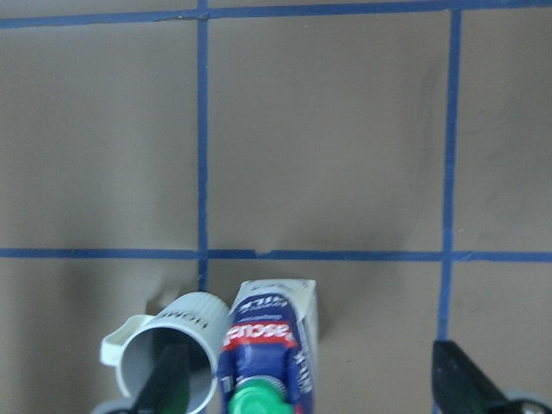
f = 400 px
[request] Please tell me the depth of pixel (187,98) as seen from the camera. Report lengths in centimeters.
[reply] 40.3
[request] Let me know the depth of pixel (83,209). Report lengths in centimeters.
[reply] 42.2
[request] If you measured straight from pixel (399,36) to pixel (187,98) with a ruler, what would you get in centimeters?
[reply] 21.5
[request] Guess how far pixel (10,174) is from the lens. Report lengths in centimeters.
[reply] 42.5
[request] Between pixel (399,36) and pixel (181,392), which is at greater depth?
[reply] pixel (399,36)
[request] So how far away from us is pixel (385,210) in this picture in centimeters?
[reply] 39.7
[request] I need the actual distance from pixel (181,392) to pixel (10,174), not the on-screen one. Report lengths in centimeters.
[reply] 39.6
